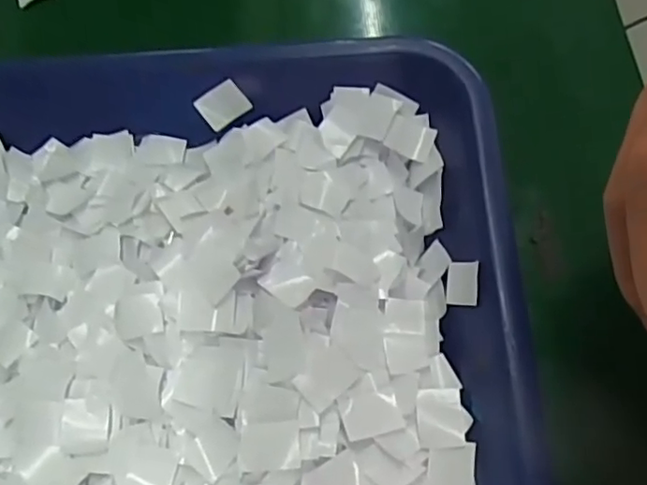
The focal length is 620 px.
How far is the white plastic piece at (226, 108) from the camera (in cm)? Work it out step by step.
Edges: (203, 119), (242, 91)
True size ≈ 2.0 cm
Size in pixels = √((242 - 203)² + (119 - 91)²) = 48 px
Distance = focal length × true size / size in pixels = 620 × 2.0 / 48 = 25.8 cm
